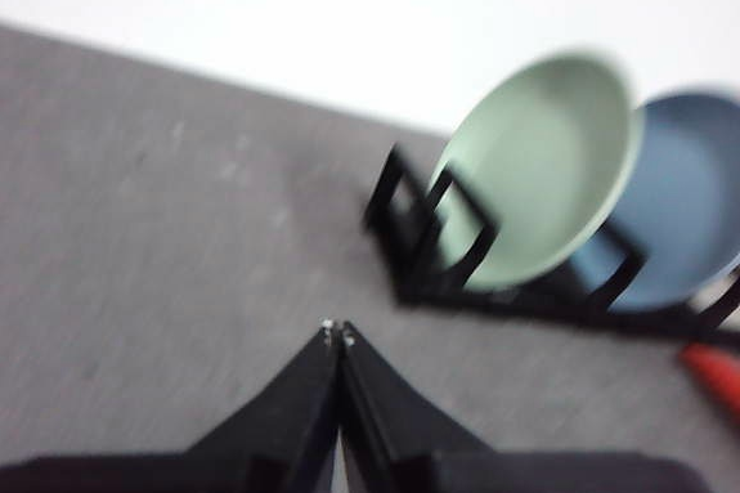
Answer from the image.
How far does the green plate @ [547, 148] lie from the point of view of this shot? About 483 mm.
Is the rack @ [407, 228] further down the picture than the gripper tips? No.
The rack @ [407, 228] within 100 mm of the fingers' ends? No.
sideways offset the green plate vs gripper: Right by 173 mm.
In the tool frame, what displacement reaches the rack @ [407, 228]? Right by 56 mm; down by 95 mm; forward by 321 mm.
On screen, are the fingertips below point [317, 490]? No.
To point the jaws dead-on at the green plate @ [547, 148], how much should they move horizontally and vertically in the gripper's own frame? Right by 173 mm; down by 39 mm.
